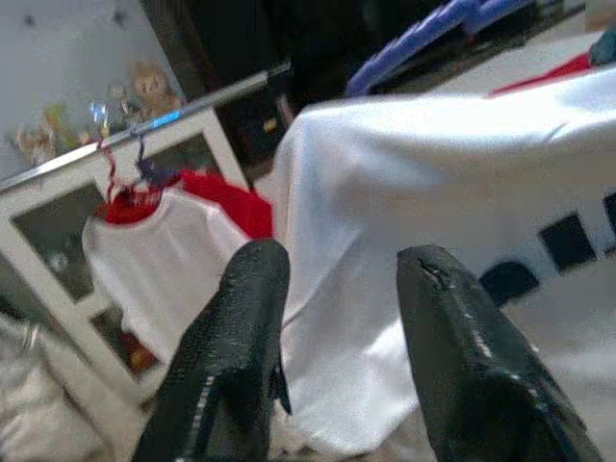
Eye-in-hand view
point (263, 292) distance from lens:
74 millimetres
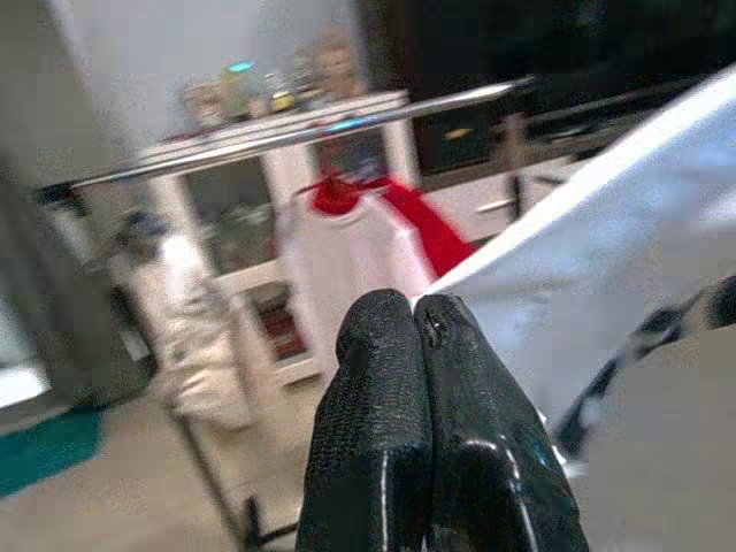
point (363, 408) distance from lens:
61 millimetres
